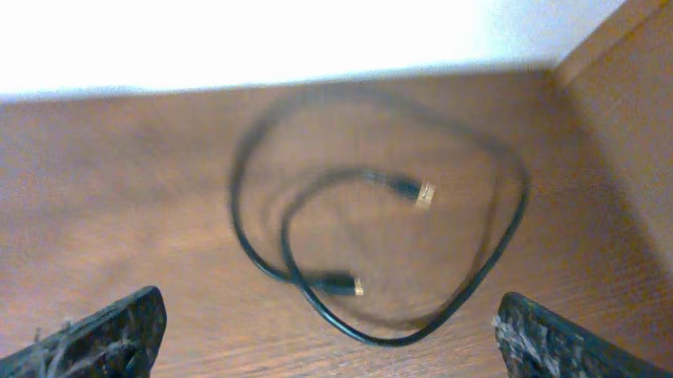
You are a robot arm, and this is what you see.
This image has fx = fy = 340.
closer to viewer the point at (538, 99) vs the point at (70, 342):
point at (70, 342)
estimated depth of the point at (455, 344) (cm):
25
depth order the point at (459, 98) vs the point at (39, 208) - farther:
point at (459, 98)
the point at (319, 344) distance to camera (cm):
23
